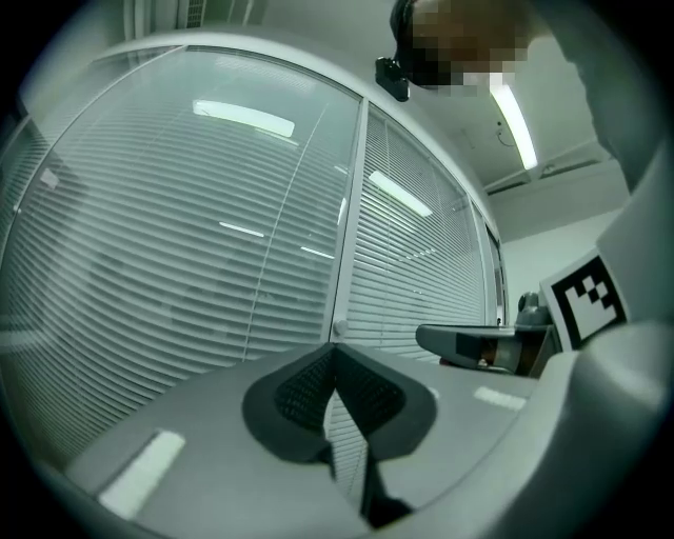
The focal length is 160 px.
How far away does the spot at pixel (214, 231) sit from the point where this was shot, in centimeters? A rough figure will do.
26 centimeters
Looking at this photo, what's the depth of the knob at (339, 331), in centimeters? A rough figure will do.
32 centimeters
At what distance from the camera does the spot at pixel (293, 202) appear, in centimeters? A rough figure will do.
35 centimeters
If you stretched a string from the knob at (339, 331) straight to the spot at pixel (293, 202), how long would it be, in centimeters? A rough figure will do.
31 centimeters
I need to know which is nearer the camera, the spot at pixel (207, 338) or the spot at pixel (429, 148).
the spot at pixel (207, 338)
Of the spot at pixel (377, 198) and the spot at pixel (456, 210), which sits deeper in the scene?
the spot at pixel (456, 210)
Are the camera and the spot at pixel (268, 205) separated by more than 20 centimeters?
yes
